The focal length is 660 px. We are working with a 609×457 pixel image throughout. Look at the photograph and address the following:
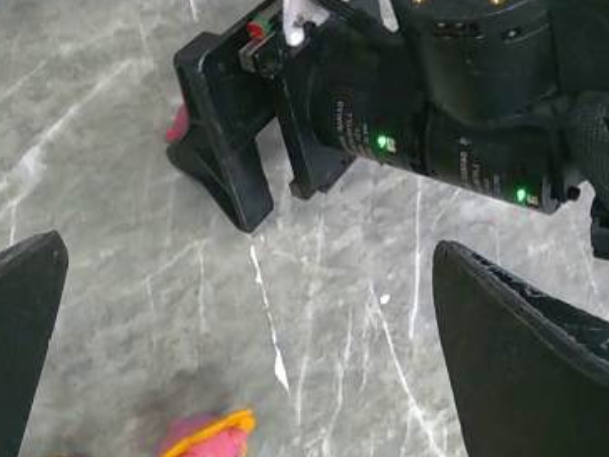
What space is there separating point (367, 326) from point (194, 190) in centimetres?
14.3

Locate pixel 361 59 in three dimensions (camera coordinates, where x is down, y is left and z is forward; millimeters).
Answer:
(-70, -23, 266)

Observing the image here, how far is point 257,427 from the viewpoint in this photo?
384 mm

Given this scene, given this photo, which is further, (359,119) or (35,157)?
(35,157)

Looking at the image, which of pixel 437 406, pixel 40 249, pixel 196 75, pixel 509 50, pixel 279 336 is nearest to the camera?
pixel 40 249

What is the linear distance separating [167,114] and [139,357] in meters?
0.137

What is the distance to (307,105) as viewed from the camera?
280 mm

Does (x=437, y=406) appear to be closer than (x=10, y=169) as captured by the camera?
No

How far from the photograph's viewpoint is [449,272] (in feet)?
0.443

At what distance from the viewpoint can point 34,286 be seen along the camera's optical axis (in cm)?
13.1

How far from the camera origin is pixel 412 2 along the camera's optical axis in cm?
18.1

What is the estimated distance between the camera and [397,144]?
263 mm

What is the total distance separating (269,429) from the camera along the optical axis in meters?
0.388

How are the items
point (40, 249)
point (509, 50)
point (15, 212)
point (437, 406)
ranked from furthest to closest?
point (437, 406) > point (15, 212) > point (509, 50) > point (40, 249)

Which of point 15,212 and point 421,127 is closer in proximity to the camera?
point 421,127

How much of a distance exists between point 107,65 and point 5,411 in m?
0.276

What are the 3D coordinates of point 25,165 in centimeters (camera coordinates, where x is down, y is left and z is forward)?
(-3.3, 14.5, 33.1)

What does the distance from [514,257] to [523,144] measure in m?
0.288

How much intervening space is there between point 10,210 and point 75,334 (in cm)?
7.2

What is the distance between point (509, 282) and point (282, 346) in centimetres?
29.2

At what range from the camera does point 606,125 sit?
0.661ft

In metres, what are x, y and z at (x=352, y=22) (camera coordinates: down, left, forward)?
(-0.086, -0.020, 0.266)

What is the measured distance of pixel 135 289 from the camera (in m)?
0.355
